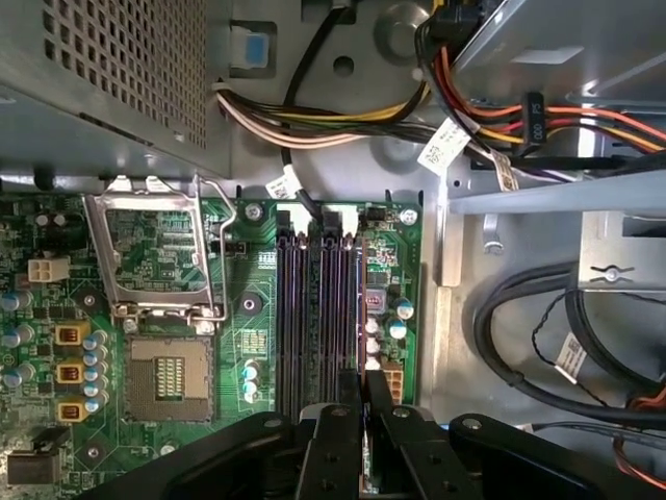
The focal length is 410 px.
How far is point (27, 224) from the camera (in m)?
0.186
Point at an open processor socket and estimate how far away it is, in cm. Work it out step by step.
Position in the image: (168, 380)
Edge pixels: (127, 379), (212, 379)
Apparent span = 212 − 127 = 85 px
Actual span ≈ 4.0 cm
Distance = focal length × actual span / apparent span = 410 × 4.0 / 85 = 19.3 cm
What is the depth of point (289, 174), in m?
0.187
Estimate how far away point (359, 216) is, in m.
0.188
